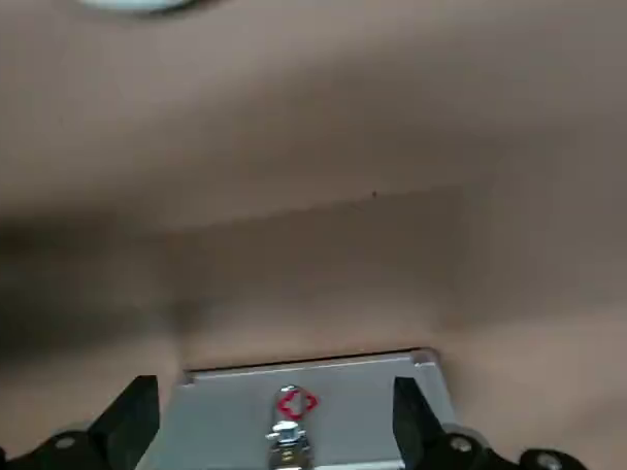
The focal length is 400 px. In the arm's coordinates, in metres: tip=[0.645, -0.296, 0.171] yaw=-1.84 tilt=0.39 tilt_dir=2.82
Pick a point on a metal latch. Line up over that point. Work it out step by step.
Metal latch: at (290, 450)
Spot straight below the gripper: (296, 208)
Offset right in the image: about -0.002 m
Offset up in the image: about -0.146 m
Image right, in the arm's axes = (cos(yaw), sin(yaw)) = (cos(-1.84), sin(-1.84)) = (-0.266, -0.964)
Image up, in the arm's axes = (-sin(yaw), cos(yaw)) = (0.964, -0.266)
Move = offset right * image right + offset up * image up = -0.002 * (-0.266, -0.964) + (-0.146) * (0.964, -0.266) = (-0.140, 0.041) m
Goal = tip + move = (0.645, -0.296) + (-0.140, 0.041) = (0.505, -0.255) m
Length of the move = sqrt((-0.140)^2 + 0.041^2) = 0.146 m
Lined up before moving (within 0.02 m)? 0.146 >= 0.02, so no
